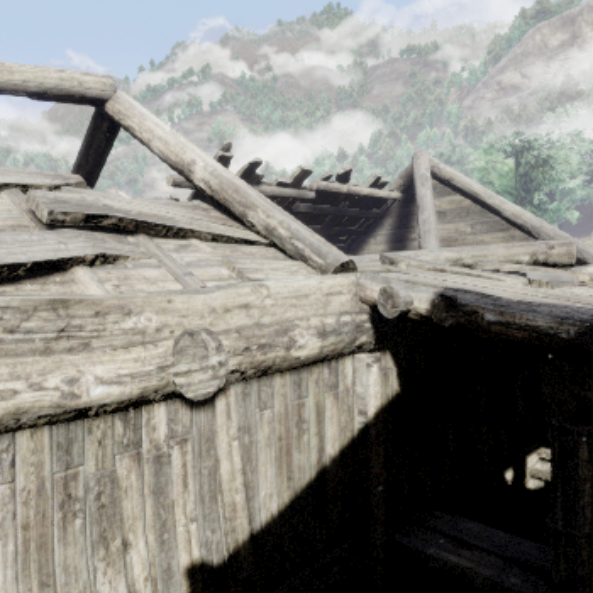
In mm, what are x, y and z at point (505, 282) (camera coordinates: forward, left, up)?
(6124, -2227, 117)

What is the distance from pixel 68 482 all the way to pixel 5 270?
1.51 m

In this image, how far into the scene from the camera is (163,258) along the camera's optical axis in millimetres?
4875

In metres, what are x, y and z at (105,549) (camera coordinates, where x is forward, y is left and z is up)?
(3.55, 1.36, -1.79)

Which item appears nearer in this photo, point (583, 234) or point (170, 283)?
point (170, 283)

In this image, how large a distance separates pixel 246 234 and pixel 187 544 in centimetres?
347

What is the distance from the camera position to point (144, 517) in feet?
12.7

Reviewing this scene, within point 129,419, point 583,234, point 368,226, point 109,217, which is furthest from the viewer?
point 583,234

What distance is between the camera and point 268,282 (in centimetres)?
503

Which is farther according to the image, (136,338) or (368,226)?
(368,226)

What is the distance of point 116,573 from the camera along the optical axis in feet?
11.8

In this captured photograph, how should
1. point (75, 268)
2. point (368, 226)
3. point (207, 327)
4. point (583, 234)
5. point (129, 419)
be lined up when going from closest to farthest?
point (129, 419) < point (75, 268) < point (207, 327) < point (368, 226) < point (583, 234)

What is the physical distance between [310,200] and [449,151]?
68.2 meters

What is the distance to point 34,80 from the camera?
766 cm

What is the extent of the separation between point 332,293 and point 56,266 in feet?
8.90

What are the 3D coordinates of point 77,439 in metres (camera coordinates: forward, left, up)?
(3.56, 1.53, -1.00)

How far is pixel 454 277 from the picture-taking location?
6342 mm

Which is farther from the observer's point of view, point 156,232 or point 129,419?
point 156,232

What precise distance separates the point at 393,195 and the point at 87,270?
493 inches

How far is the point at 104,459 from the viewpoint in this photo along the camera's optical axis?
12.1 ft

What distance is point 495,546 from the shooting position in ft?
19.0

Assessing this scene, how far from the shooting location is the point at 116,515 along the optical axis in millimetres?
3652

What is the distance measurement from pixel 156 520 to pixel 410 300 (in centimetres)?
324
